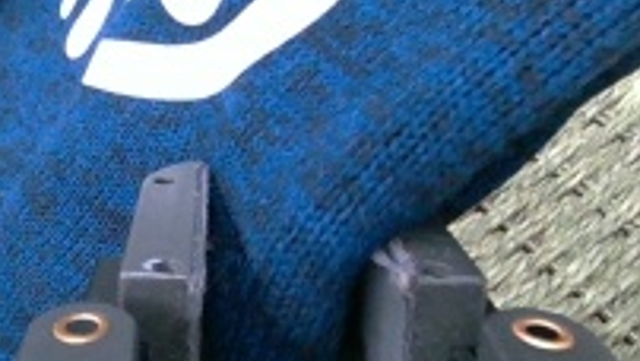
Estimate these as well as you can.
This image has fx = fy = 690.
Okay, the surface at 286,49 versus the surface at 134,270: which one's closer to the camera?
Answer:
the surface at 134,270
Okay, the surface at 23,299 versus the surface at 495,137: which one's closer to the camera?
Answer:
the surface at 495,137
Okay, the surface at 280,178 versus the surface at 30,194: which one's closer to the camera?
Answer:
the surface at 280,178
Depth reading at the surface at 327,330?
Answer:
9.0 cm
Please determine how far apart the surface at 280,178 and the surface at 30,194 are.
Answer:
8.4 cm
